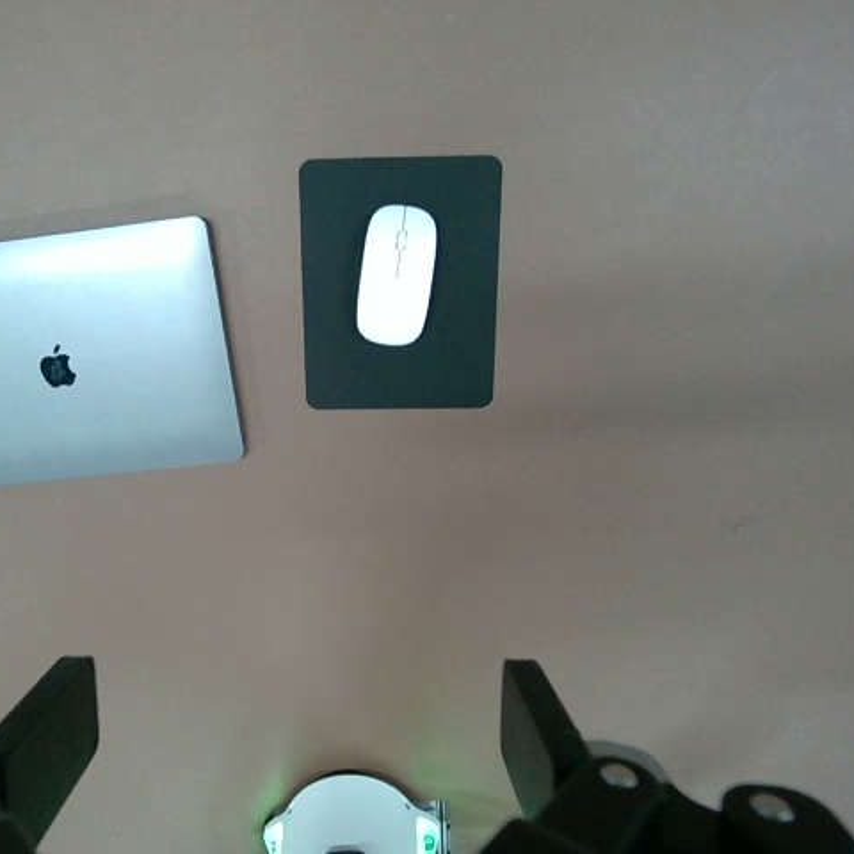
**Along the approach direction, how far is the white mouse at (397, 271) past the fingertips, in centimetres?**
40.5

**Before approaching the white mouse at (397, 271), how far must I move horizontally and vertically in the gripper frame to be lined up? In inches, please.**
right by 2.1, then up by 6.2

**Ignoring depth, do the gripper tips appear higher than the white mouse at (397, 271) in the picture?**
no

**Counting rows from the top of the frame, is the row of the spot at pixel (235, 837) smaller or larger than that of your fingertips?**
larger

